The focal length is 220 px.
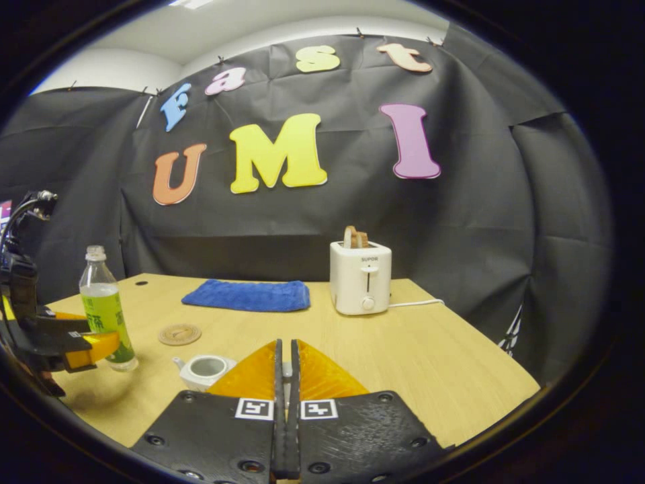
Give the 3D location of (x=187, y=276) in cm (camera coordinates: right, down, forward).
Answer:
(-56.7, 16.7, 76.6)

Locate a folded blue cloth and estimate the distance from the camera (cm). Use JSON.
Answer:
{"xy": [249, 296], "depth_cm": 53.9}

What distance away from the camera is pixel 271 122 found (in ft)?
2.215

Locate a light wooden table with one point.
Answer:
(449, 376)

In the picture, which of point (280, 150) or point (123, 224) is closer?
point (280, 150)

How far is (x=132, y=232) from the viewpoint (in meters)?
0.788

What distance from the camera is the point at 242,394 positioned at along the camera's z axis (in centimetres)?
6.9

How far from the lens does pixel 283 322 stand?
1.403ft

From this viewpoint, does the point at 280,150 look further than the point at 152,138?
No

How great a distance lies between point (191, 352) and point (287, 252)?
1.571 feet

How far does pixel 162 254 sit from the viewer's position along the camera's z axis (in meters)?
0.773

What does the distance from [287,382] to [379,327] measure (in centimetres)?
35.7

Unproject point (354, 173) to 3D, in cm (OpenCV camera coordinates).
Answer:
(10.5, -24.1, 63.7)

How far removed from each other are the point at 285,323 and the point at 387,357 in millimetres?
230

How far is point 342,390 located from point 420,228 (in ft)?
2.104

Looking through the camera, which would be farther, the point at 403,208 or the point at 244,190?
the point at 244,190

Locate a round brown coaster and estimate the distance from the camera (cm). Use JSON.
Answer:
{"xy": [180, 334], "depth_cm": 31.4}

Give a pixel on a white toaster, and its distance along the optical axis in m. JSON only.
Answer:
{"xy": [360, 276], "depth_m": 0.444}

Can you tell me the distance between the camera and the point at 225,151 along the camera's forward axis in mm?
716

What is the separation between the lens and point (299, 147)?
26.24 inches

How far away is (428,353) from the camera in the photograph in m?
0.278
